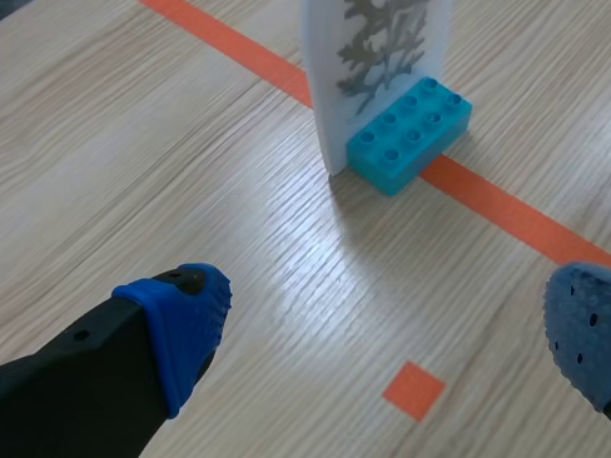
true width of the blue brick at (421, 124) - 3.4 centimeters.
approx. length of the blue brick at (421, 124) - 6.3 centimeters.
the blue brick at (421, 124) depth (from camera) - 24.8 centimeters.
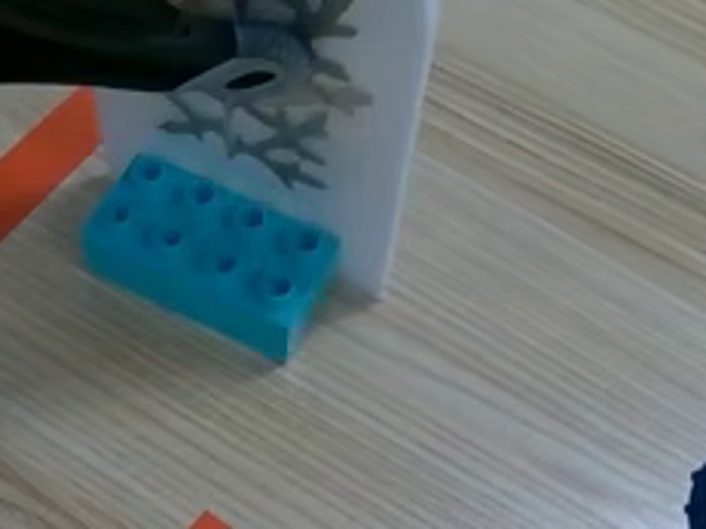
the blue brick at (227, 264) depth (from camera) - 32.5 centimeters.
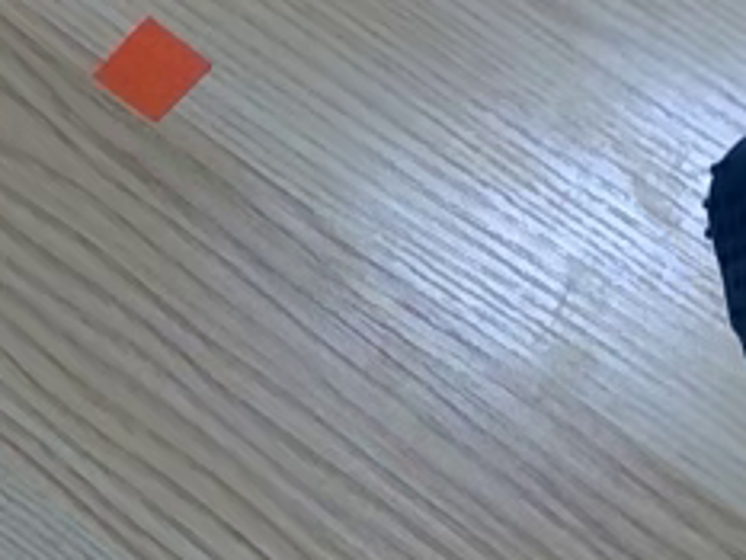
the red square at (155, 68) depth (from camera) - 29.3 centimeters.
